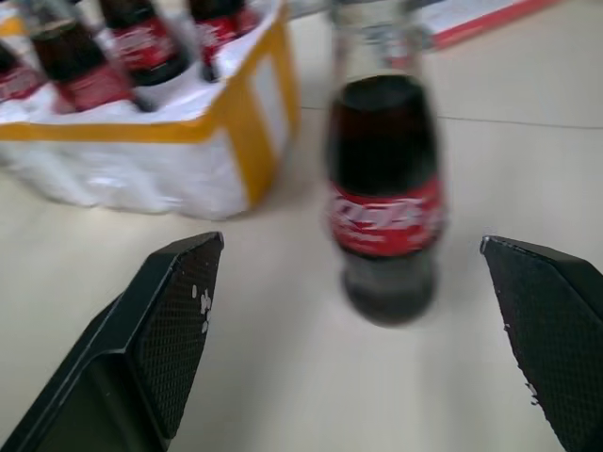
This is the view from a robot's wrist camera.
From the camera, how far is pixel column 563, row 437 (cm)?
roughly 6.7 cm
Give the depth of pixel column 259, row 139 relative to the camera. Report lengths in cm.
roughly 28.2 cm
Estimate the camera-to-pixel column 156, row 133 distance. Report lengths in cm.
roughly 22.5 cm
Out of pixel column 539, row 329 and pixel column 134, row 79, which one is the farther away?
pixel column 134, row 79
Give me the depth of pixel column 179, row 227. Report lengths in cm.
roughly 30.9 cm
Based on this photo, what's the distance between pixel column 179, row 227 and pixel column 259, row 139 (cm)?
roughly 10.0 cm
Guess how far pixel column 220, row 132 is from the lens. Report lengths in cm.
roughly 23.2 cm
